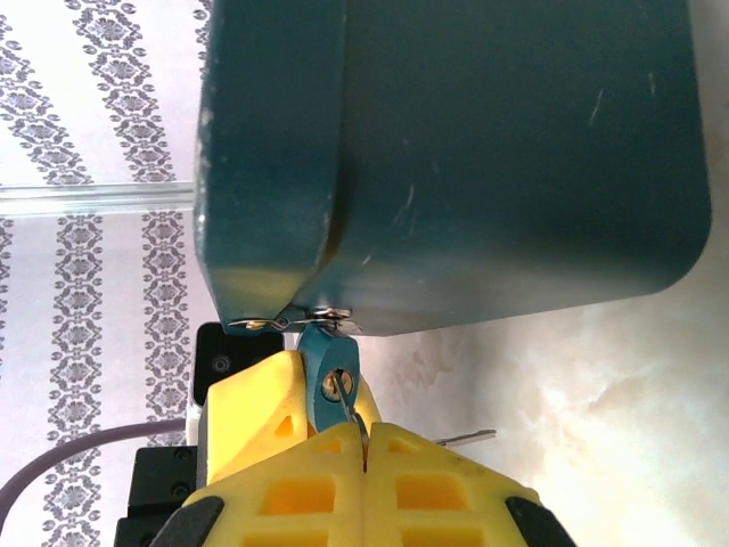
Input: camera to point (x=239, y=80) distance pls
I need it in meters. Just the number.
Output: 0.050
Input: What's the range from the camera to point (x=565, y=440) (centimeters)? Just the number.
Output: 13.4
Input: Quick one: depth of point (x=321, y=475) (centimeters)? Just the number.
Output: 7.1
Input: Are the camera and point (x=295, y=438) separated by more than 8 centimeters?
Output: yep
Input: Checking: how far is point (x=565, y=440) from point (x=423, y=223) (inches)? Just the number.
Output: 4.1
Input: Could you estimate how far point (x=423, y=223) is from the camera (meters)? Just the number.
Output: 0.063
